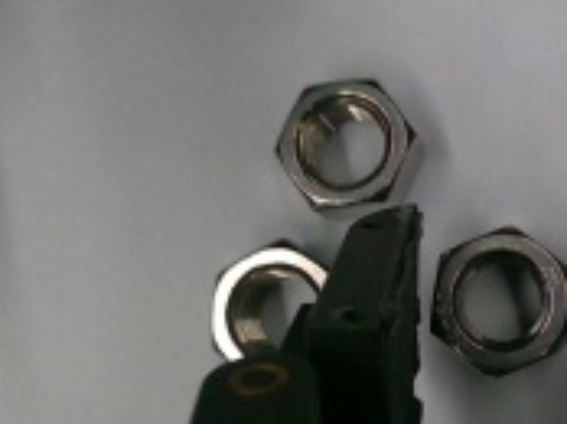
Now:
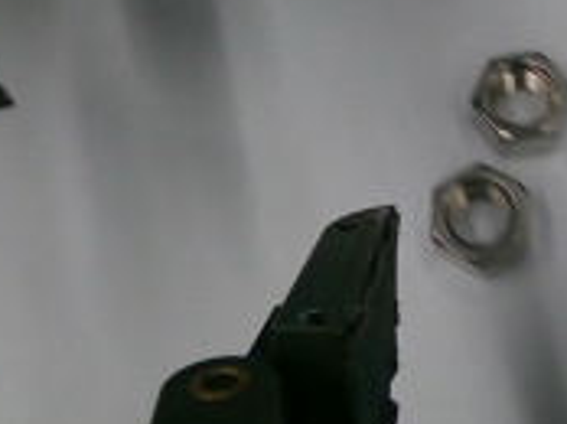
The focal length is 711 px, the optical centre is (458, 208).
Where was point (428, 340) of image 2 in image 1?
out of view
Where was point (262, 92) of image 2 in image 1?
[24, 109]
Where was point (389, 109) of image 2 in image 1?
[188, 139]
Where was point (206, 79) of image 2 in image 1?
out of view
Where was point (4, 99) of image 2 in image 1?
moved
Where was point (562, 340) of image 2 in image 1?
out of view
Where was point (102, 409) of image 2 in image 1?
out of view
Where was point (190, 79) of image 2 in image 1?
out of view
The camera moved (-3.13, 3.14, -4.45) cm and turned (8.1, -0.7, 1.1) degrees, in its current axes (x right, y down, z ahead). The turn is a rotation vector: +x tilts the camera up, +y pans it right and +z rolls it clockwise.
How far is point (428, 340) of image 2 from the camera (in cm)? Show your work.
In image 1: out of view, so can't triangulate
Depth by eye ≈ 16.0 cm
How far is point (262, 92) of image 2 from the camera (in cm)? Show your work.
In image 1: (24, 109)
Lens distortion: small
Corrected for the turn = (24, 109) rotated by (-8.1, 0.7, -1.1) degrees = (39, 219)
Disparity in x = 39 - 262 = -223 px
Pixels from centre = 39 - 458 = -419 px
Depth = (focal length × move right - pixels from centre × move ahead) / disparity = (711 × (-3.13) - (-419) × (-4.45)) / (-223) = (-2225.43 - 1864.55) / (-223) = -4089.98 / (-223) = 18.3 cm
